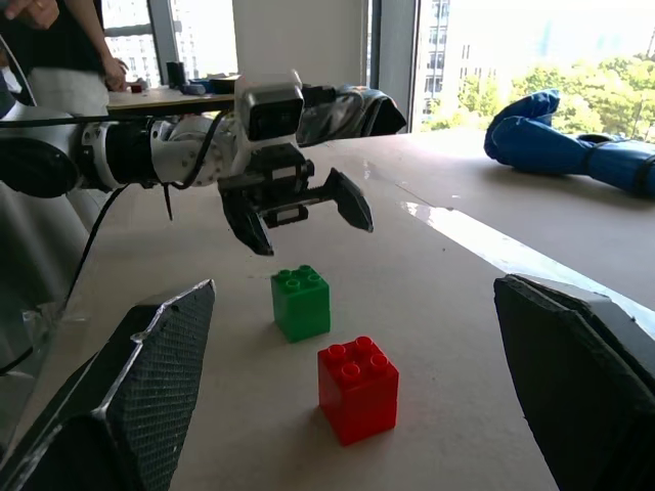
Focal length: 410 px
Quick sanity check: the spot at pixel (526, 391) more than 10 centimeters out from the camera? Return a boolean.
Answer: false
